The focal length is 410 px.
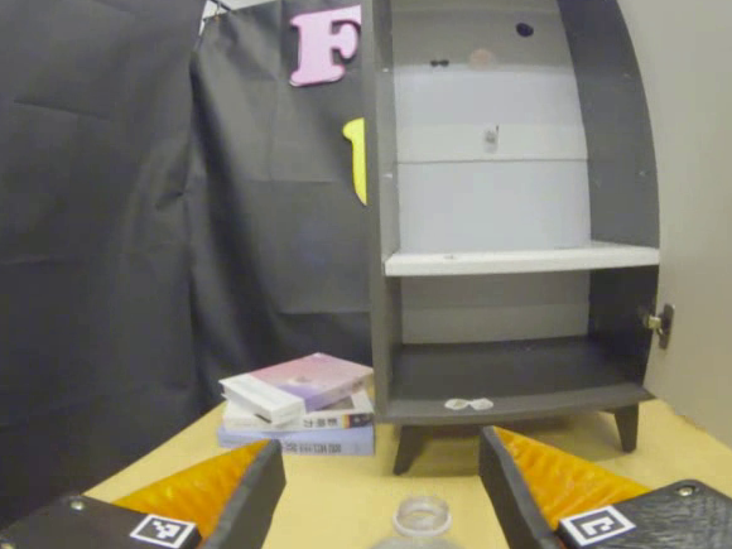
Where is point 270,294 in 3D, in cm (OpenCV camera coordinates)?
(-27.7, 7.1, 115.1)

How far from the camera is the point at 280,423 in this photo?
61.9cm

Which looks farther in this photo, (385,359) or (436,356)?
(436,356)

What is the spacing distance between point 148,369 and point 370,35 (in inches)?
41.51

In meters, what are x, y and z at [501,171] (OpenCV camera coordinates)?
(0.258, -0.218, 0.709)

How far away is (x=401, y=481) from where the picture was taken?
520 mm

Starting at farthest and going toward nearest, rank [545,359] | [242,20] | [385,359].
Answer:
[242,20] > [545,359] > [385,359]

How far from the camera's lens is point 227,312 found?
1203mm

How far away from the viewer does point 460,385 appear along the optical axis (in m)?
0.569

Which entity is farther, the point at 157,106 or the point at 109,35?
the point at 157,106

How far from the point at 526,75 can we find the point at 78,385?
4.232ft

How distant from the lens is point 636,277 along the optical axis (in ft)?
1.640

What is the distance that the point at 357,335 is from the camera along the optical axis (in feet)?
3.668

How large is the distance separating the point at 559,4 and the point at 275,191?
0.954 m

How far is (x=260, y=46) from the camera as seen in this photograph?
1197 millimetres

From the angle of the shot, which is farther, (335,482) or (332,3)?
(332,3)

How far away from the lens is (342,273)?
112.0 centimetres

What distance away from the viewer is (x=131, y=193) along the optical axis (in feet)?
3.223

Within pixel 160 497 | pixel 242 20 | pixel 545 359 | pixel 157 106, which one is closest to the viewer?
pixel 160 497

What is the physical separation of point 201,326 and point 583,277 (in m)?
1.070

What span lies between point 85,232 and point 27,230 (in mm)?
174

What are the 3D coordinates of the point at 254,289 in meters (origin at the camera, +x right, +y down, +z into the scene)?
(-0.331, 0.056, 1.165)

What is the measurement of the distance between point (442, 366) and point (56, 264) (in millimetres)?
878
